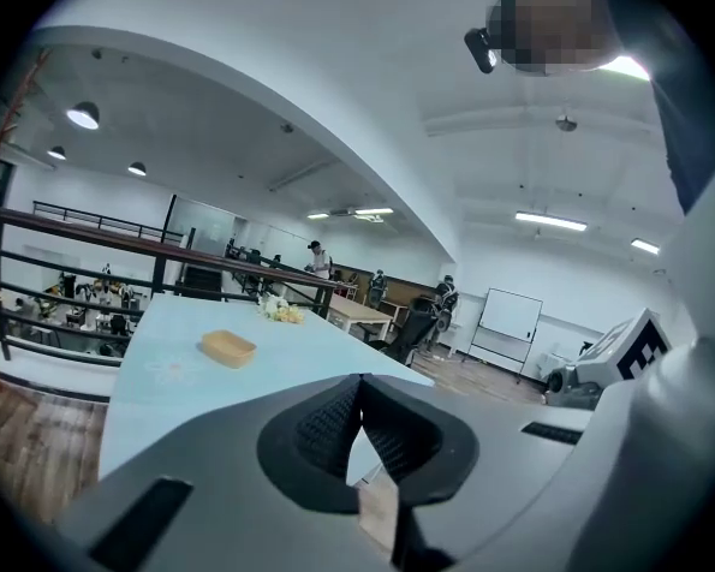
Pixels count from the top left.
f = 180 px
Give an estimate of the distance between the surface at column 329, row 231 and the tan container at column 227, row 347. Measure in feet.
21.9
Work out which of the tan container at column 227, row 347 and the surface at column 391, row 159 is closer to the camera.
tan container at column 227, row 347
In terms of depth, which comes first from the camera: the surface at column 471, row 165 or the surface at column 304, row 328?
surface at column 304, row 328
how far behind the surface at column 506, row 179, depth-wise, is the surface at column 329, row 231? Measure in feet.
14.5
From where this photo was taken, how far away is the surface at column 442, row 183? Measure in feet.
9.0
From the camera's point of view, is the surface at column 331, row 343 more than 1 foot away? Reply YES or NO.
YES
